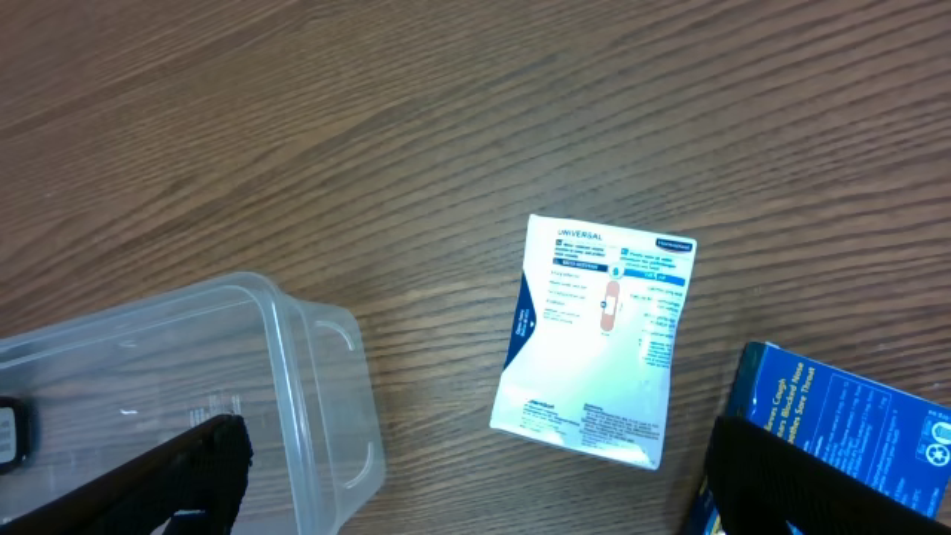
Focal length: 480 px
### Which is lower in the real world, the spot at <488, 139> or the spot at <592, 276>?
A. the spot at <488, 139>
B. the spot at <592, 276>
A

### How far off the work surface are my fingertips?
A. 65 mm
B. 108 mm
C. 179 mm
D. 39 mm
C

